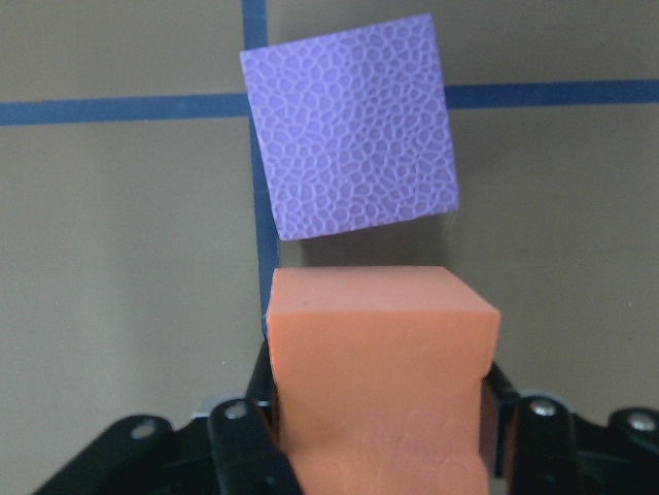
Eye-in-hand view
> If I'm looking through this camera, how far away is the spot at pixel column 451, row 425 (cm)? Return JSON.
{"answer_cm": 12.8}
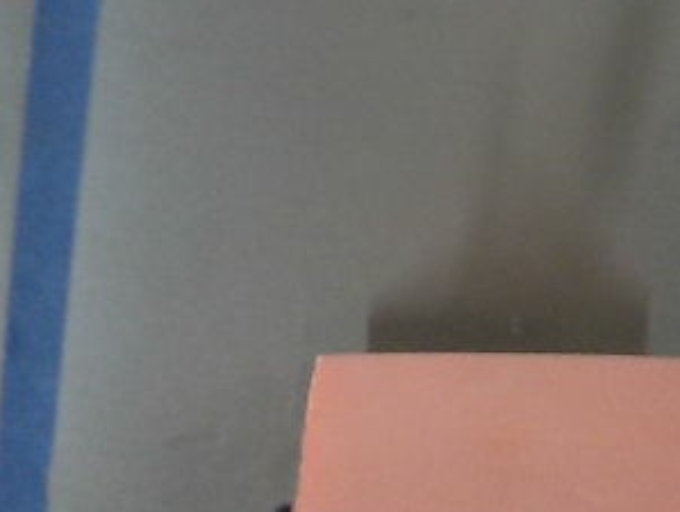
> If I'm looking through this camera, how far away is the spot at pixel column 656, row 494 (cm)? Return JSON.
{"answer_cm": 12.8}
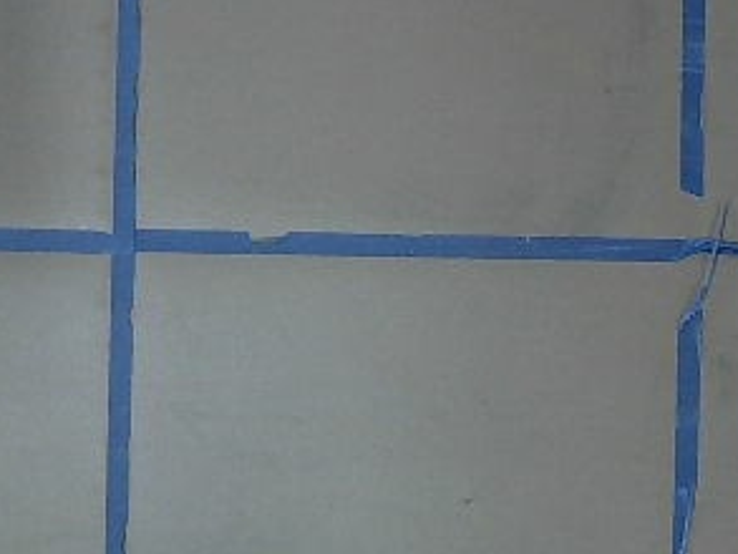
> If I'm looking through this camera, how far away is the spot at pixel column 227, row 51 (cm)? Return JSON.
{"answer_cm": 50.4}
